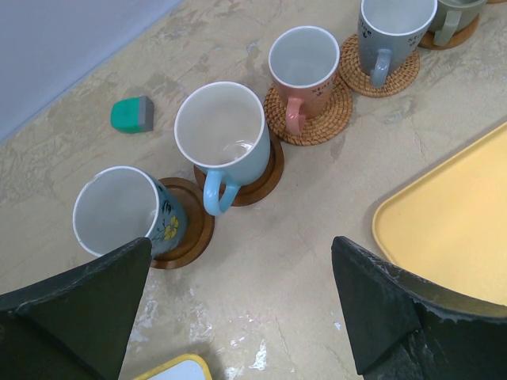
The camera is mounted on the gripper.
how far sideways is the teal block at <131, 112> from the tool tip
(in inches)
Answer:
Left by 6.0in
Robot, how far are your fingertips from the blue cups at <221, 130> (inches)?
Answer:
8.2in
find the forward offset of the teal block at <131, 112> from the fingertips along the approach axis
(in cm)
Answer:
26.4cm
